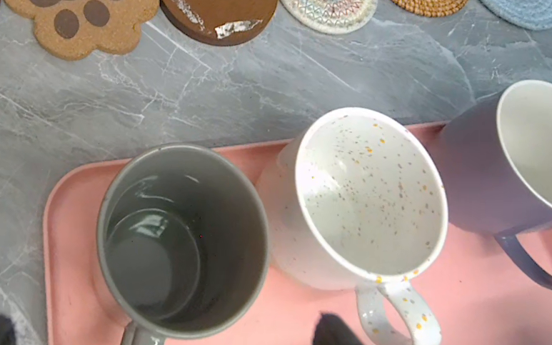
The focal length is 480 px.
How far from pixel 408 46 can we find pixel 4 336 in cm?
43.5

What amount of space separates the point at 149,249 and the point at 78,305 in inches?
2.11

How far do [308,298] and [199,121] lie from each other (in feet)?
0.448

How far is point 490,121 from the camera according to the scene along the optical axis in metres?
0.356

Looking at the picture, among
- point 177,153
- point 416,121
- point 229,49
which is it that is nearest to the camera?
point 177,153

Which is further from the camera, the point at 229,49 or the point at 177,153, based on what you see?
the point at 229,49

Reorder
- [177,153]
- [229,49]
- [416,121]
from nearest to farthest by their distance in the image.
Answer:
1. [177,153]
2. [229,49]
3. [416,121]

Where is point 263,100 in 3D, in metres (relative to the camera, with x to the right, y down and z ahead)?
(-0.012, -0.055, 0.394)

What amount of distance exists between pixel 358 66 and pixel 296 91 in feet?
0.216

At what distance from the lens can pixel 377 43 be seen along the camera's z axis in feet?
1.484

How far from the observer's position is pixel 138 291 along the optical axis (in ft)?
1.021

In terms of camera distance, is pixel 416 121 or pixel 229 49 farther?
pixel 416 121

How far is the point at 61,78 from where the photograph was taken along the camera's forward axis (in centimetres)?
33.4

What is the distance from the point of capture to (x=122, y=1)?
0.362 meters

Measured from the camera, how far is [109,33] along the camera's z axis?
1.151ft

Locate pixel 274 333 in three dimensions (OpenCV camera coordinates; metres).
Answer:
(-0.005, 0.095, 0.347)

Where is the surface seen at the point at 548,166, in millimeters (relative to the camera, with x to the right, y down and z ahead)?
(190, -10, 407)

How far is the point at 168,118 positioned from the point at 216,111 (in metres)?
0.040

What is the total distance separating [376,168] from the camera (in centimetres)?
34.4

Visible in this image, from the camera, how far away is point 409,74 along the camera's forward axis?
45.5 cm

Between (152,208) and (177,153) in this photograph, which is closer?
(177,153)

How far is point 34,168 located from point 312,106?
22.3 cm

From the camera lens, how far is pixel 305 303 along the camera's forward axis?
36.1 cm
